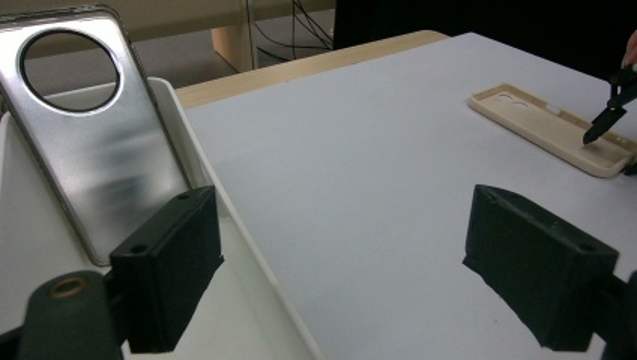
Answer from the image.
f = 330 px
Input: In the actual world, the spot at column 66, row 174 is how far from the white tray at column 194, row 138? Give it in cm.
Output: 10 centimeters
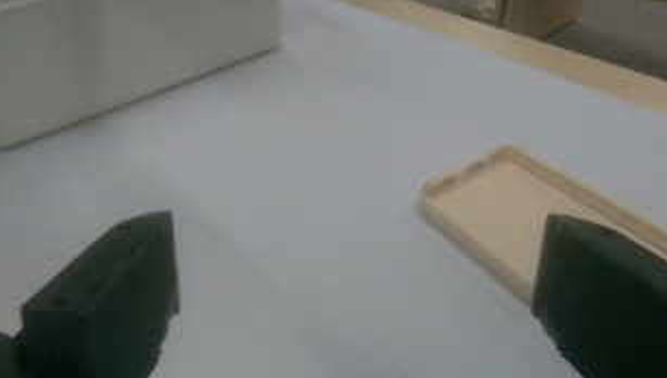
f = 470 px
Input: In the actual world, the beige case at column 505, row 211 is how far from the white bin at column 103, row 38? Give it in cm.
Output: 30 centimeters
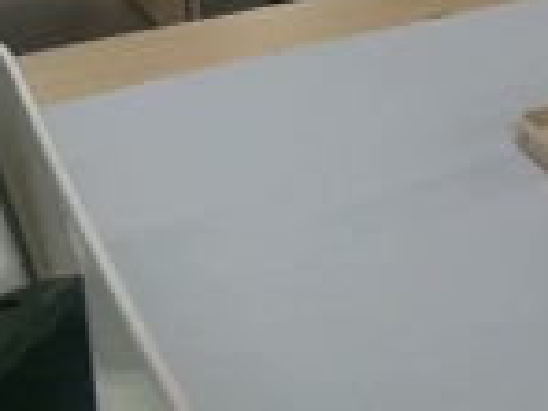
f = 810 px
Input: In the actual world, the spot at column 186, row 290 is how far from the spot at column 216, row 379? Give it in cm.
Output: 5 centimeters
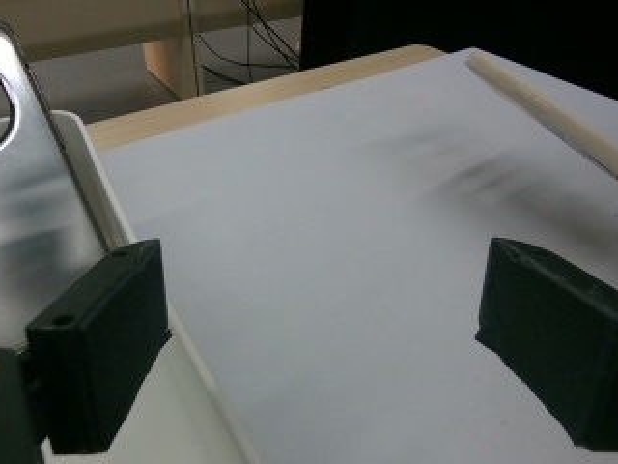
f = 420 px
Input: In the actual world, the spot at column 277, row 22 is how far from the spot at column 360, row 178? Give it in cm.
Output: 178 centimeters
